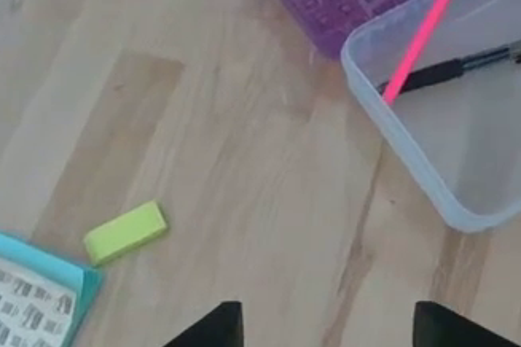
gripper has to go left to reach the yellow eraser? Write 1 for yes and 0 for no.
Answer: 1
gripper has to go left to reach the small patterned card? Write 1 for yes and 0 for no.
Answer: 1
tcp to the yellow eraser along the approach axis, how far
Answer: 185mm
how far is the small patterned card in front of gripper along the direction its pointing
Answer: 156mm
